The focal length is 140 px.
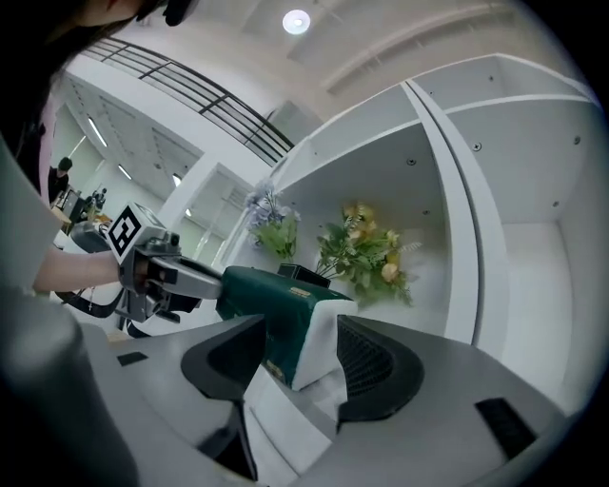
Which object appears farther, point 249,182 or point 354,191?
point 249,182

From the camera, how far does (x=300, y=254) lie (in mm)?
478

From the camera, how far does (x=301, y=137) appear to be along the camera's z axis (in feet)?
8.560

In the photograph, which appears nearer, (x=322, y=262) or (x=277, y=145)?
(x=322, y=262)

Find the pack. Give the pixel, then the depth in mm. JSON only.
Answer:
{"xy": [270, 305], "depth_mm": 105}

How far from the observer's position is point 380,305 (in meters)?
0.282

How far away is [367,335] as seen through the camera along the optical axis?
61 mm

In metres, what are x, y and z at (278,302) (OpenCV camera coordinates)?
(-0.019, 0.045, 0.102)

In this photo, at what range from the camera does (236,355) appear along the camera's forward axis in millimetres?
61

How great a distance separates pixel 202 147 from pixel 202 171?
35.3 centimetres

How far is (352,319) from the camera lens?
8.3cm

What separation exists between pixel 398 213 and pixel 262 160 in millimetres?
2165

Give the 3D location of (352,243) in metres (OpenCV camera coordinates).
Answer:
(0.093, 0.000, 0.266)

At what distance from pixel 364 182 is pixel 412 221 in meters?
0.152

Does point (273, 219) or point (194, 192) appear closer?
point (273, 219)

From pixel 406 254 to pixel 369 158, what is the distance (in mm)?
226

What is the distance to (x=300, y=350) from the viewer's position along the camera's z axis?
8.7 cm

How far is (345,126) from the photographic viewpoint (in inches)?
16.53
